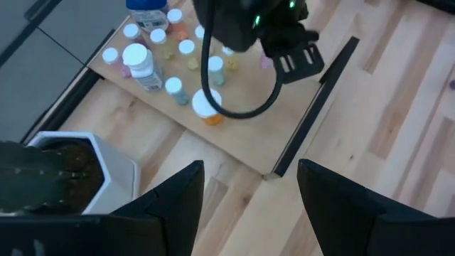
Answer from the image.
Would turning the camera to the left make the medicine bottle at (138, 57) drift toward the edge of the frame?

no

If the image is revealed gradually from the bottom up, which of the medicine bottle at (138, 57) or the wide white cap at (204, 110) appears first?

the wide white cap

